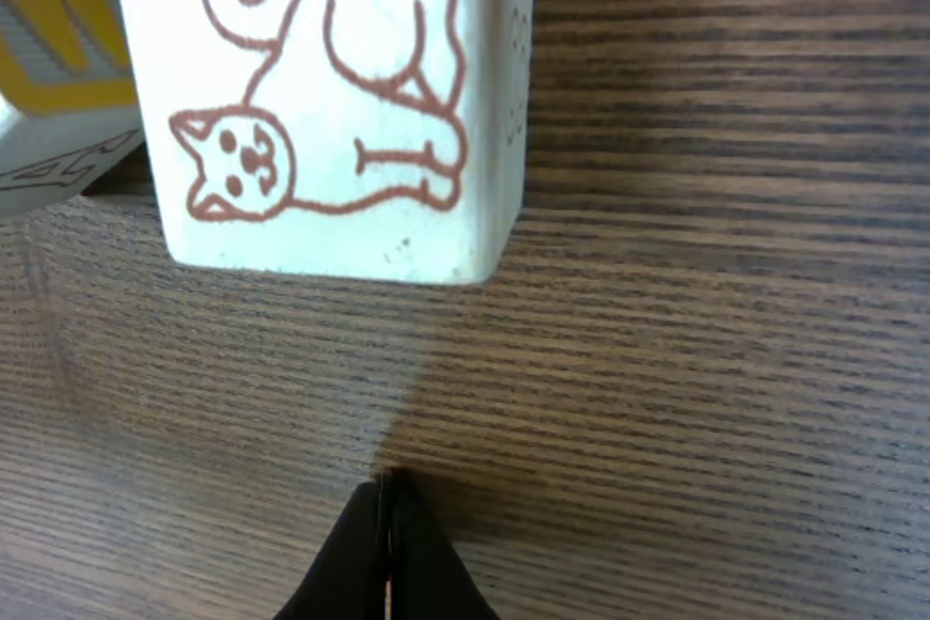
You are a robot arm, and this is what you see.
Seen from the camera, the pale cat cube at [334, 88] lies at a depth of 1.7 inches.
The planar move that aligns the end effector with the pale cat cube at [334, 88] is 0.2 inches to the left and 2.7 inches up.
